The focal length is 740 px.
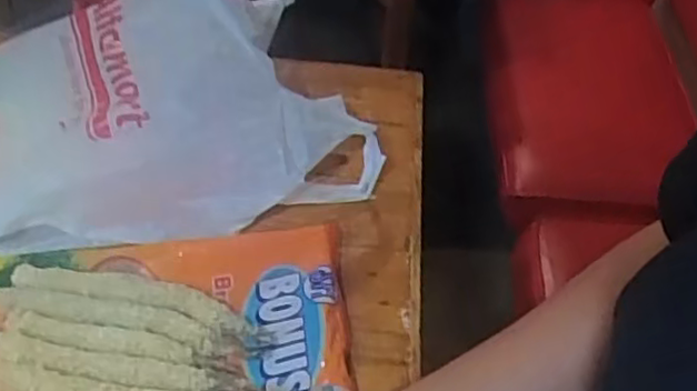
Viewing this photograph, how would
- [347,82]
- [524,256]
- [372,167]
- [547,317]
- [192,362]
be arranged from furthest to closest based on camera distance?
[524,256]
[347,82]
[372,167]
[192,362]
[547,317]

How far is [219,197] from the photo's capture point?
527 millimetres

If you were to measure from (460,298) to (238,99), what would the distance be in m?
1.14

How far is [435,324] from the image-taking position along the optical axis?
156.9 cm

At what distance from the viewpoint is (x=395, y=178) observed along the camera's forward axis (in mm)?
622

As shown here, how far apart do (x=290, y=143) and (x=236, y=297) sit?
114 mm

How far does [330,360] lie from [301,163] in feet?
0.46

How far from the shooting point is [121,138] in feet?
1.63

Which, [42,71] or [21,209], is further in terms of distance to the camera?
[42,71]

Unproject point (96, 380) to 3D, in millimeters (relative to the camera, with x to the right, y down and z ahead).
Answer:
(-152, 111, 446)

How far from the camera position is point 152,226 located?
1.745ft

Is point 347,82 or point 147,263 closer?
point 147,263

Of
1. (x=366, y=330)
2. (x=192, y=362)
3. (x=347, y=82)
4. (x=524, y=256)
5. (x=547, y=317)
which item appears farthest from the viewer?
(x=524, y=256)

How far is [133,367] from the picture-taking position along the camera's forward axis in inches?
18.01

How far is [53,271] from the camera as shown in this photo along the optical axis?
50.4 centimetres

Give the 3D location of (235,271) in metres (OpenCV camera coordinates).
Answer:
(-0.080, 0.054, 0.526)

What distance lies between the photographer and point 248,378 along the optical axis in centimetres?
47.1

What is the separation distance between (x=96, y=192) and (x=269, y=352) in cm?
16.1

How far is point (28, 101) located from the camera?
0.54 m

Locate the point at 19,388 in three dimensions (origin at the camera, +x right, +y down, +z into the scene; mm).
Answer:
(-194, 114, 437)

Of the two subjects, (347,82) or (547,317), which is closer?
(547,317)

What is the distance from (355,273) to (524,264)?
1.520ft

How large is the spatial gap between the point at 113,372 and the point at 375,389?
0.539 ft
